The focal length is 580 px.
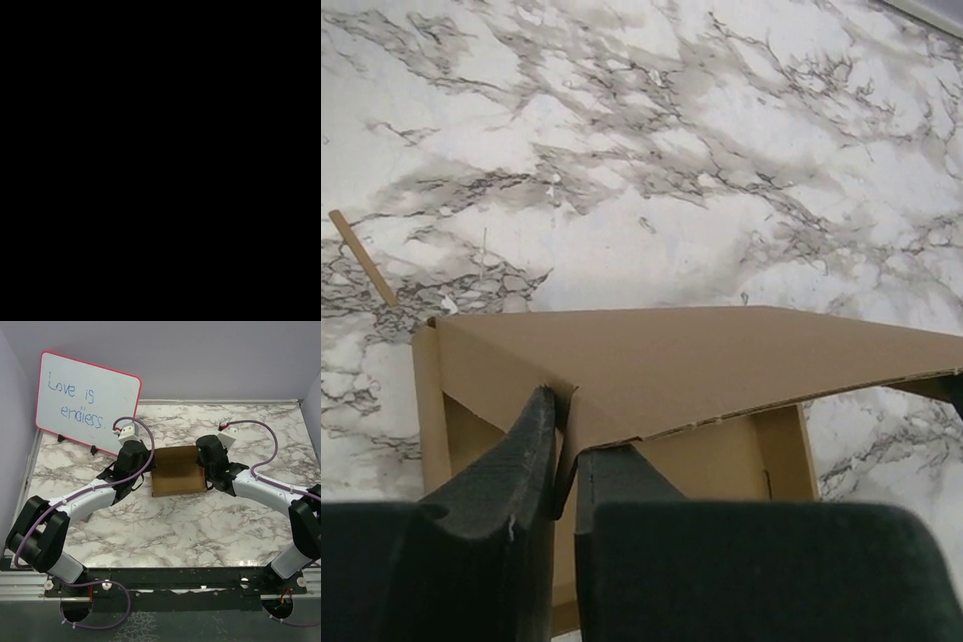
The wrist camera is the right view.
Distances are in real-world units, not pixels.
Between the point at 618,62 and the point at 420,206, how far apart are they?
163 millimetres

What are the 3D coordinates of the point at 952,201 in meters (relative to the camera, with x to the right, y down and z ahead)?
(0.272, -0.105, 0.528)

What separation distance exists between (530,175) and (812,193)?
0.219 m

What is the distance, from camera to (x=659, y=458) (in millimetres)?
300

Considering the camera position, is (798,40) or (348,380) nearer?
(348,380)

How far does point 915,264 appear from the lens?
1.562ft

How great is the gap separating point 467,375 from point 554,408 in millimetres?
87

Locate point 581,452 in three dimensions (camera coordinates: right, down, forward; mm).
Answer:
(-11, 23, 102)

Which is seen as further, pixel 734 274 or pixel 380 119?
pixel 734 274

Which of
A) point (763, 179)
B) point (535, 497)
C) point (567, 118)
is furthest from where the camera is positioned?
point (763, 179)

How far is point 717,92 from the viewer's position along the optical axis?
0.398 metres

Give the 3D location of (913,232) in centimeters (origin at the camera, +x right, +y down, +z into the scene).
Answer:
(22.0, -7.2, 48.6)

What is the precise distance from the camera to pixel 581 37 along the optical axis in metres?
0.347

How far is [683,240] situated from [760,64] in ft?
0.552

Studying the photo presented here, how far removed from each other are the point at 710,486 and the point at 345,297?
0.678 ft

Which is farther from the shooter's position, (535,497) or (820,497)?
(820,497)

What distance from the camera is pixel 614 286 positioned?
32.1 cm

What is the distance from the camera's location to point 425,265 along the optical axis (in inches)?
10.51

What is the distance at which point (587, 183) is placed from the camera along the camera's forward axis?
1.069ft

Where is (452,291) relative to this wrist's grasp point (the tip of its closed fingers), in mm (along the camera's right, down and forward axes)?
(-73, -35, 123)

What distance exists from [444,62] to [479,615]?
0.304 m

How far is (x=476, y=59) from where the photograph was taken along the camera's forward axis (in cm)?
30.5

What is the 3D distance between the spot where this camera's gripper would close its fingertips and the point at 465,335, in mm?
76

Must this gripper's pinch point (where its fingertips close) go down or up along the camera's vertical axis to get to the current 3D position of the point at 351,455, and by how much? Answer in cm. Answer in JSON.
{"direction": "down", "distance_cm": 3.6}

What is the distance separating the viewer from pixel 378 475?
237 millimetres

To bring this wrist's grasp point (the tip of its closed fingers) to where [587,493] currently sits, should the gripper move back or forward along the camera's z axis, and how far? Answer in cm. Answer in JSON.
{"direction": "back", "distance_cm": 6.7}

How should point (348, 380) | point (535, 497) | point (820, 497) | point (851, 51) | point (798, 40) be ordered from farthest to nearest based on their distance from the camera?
point (851, 51) → point (798, 40) → point (820, 497) → point (348, 380) → point (535, 497)
